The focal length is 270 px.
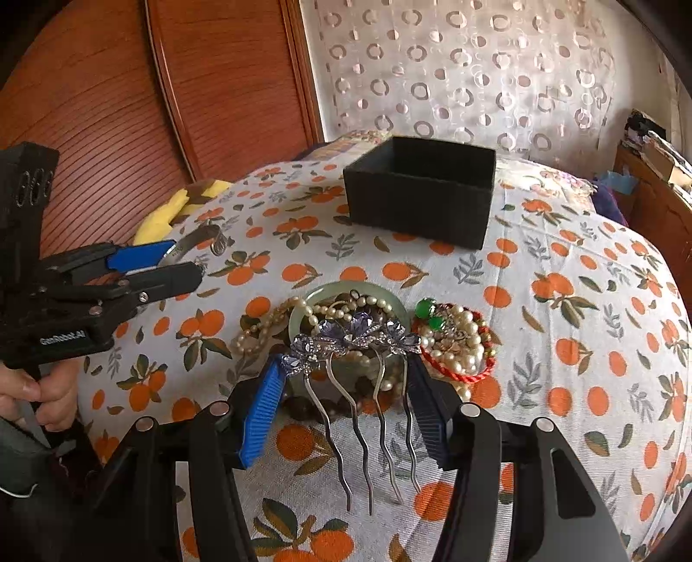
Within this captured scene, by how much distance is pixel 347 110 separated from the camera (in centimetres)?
187.4

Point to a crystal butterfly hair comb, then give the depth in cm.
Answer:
(353, 342), 11.1 cm

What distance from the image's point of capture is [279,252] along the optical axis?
23.9 cm

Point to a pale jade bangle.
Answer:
(315, 295)

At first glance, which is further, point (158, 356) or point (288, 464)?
point (158, 356)

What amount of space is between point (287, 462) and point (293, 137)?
1341 millimetres

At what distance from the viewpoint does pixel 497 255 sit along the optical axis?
197mm

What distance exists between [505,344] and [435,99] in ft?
6.798

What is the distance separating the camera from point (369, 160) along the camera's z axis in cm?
24.4

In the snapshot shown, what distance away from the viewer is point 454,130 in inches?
63.99

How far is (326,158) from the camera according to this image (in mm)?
1036

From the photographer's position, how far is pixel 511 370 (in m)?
0.130

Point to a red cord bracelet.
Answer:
(472, 379)

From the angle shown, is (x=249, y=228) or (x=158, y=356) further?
(x=249, y=228)

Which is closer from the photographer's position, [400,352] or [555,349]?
[400,352]

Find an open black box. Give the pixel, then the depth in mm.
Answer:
[422,190], 190 mm

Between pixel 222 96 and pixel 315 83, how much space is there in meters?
1.504

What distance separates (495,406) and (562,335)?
0.252 ft

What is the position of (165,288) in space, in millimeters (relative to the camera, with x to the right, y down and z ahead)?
(-95, -1, 118)

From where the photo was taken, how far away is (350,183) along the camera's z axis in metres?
0.218

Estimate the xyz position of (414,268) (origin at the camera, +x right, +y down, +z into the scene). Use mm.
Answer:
(53, -18, 199)
